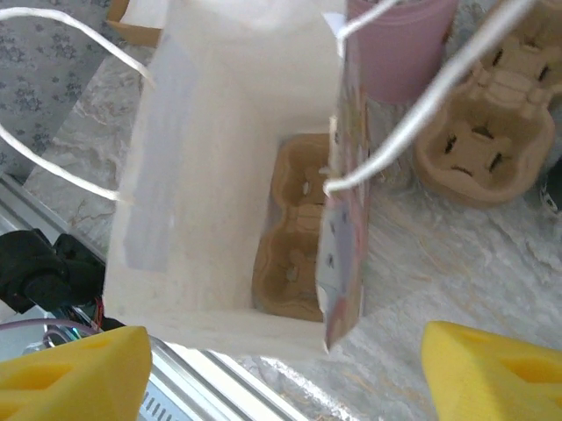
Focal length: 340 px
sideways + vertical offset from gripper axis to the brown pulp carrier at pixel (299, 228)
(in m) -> 0.018 m to the right and 0.105 m down.
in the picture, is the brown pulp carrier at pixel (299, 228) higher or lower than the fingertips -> Higher.
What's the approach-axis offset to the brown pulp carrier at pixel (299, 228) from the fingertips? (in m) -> About 0.262 m.
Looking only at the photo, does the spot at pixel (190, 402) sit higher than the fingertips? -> No.
